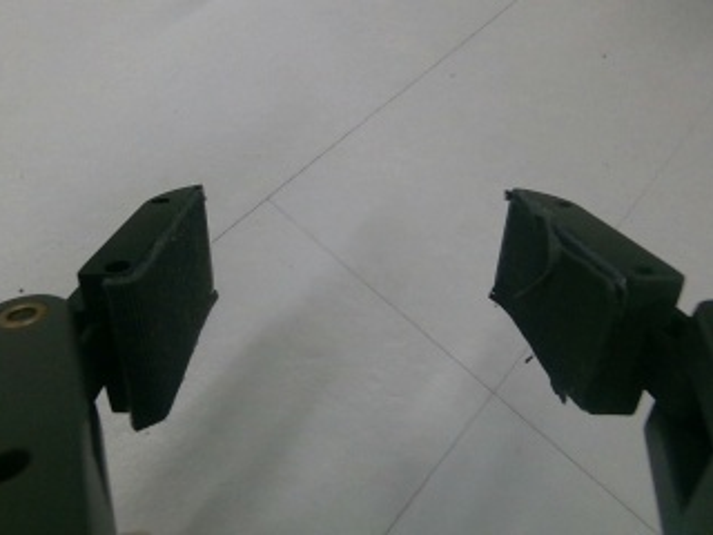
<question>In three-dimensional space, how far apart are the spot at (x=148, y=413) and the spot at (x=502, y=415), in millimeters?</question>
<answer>~96 millimeters.</answer>
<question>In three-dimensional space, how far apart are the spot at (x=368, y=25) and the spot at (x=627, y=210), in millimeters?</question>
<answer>~124 millimeters.</answer>
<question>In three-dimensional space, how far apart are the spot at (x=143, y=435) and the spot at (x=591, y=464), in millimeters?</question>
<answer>~121 millimeters.</answer>
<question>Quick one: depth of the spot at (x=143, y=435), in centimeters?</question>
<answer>~12.4 centimeters.</answer>
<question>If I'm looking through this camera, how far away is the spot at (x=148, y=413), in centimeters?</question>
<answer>~8.5 centimeters.</answer>
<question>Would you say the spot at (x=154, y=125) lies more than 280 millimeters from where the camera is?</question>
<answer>No.</answer>
